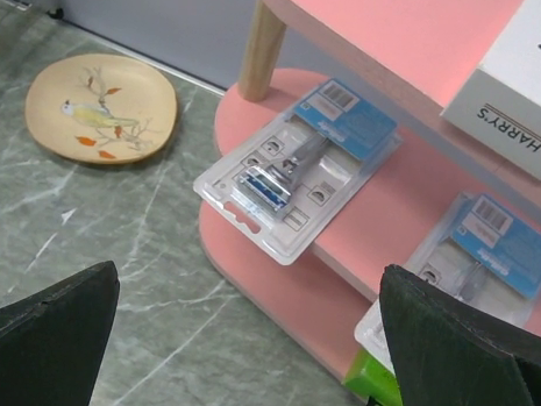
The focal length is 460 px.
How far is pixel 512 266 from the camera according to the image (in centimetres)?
37.5

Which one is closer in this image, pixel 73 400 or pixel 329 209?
pixel 73 400

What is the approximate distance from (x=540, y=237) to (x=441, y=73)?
0.231 metres

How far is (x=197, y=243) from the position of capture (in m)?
0.562

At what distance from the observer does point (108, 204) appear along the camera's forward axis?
0.565 meters

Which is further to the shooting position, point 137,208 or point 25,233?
point 137,208

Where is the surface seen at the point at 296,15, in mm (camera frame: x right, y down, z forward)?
(14, -105, 260)

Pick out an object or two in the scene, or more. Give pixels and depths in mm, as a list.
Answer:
- pink shelf (392, 11): 271 mm

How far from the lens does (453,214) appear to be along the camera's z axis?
0.417 meters

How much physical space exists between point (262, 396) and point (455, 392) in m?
0.428

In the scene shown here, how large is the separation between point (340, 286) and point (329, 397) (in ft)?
0.407

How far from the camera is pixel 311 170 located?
16.07 inches

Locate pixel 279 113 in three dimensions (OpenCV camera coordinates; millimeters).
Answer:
(9, -85, 440)

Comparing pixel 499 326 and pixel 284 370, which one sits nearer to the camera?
pixel 499 326

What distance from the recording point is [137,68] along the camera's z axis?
2.205ft

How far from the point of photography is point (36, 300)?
10.6 centimetres

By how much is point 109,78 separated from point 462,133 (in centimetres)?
56.3

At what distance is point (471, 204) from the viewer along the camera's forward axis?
1.342 feet
